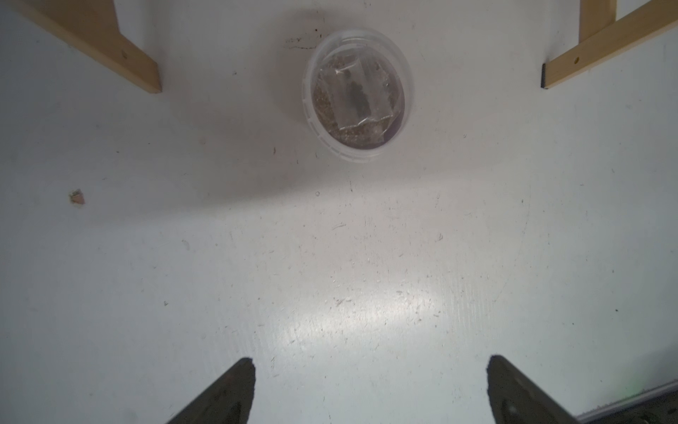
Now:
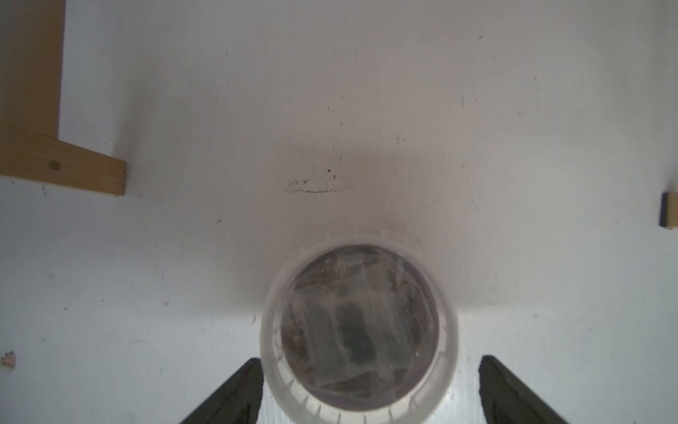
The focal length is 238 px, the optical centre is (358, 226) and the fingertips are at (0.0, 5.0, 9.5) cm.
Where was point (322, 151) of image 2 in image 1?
[308, 13]
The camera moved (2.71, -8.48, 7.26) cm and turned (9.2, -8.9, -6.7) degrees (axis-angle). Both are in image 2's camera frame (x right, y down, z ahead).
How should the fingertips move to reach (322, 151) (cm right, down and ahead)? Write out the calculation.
Same point in image 1: (308, 13)
Lens distortion: small, but non-square pixels can throw off triangulation
Depth ≈ 13.9 cm
Right of the camera ≈ -2.1 cm
Down from the camera ≈ -4.1 cm
From the fingertips = (right, down, depth) - fingertips = (-2.1, -4.1, 13.9) - (0.0, 5.0, 9.5) = (-2.1, -9.1, 4.4) cm
Would closing now pinch that exact spot? no
